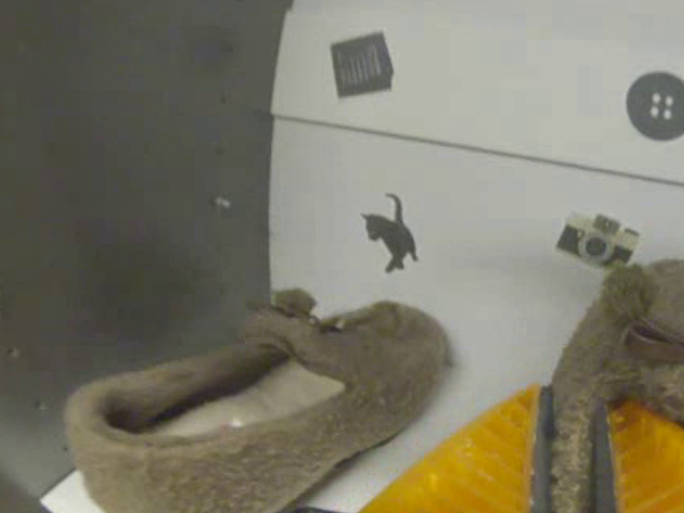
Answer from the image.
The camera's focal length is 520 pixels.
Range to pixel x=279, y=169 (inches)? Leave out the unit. 13.3
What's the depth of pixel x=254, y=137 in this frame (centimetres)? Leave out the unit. 31.6
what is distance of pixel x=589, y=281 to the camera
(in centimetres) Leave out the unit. 27.1
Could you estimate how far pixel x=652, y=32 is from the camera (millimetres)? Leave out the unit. 211
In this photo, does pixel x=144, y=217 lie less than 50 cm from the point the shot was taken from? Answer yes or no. Yes.
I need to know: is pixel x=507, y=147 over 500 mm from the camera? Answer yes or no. No.
